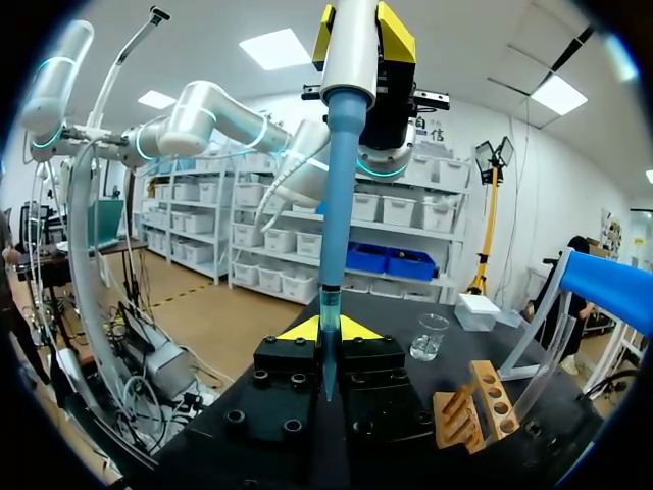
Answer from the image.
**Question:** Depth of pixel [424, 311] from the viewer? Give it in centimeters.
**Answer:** 59 cm

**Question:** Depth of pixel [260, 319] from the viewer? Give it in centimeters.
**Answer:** 179 cm

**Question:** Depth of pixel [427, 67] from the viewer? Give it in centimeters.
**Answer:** 154 cm

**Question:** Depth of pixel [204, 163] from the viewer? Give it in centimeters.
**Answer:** 231 cm

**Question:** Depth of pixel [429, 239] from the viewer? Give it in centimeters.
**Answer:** 221 cm

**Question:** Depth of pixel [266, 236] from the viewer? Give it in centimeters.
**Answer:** 212 cm

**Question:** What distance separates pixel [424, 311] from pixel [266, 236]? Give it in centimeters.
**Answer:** 181 cm

